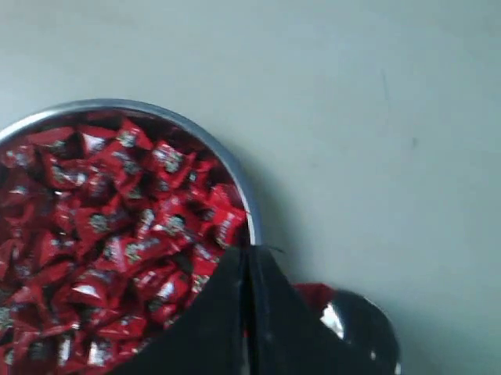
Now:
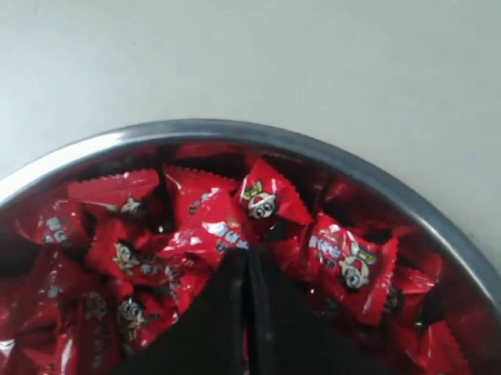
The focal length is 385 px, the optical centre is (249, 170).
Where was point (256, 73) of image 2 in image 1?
[128, 81]
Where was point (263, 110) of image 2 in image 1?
[132, 100]
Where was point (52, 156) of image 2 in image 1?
[15, 123]
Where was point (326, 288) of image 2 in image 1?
[158, 177]
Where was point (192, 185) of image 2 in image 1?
[89, 135]
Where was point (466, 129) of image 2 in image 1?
[238, 101]
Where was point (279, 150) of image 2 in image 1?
[128, 111]
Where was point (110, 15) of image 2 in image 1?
[44, 56]
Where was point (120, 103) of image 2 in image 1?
[52, 102]
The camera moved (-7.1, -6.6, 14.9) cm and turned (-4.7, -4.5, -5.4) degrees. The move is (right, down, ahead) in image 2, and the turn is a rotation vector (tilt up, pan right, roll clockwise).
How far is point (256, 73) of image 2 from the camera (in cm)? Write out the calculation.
Match in image 1: (128, 81)
Lens distortion: small
Corrected for the turn = (128, 81) rotated by (4.7, 4.5, 5.4) degrees = (168, 40)
Shift in x = 168 - 256 = -88 px
Pixels from centre = 168 - 249 = -81 px
Depth = (focal length * move right - pixels from centre * move ahead) / shift = (385 * (-7.1) - (-81) * 14.9) / (-88) = (-2733.5 - (-1206.9)) / (-88) = -1526.6 / (-88) = 17.3 cm
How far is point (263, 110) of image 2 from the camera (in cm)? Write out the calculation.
Match in image 1: (132, 100)
Lens distortion: small
Corrected for the turn = (132, 100) rotated by (4.7, 4.5, 5.4) degrees = (171, 59)
Shift in x = 171 - 263 = -92 px
Pixels from centre = 171 - 249 = -78 px
Depth = (focal length * move right - pixels from centre * move ahead) / shift = (385 * (-7.1) - (-78) * 14.9) / (-92) = (-2733.5 - (-1162.2)) / (-92) = -1571.3 / (-92) = 17.1 cm
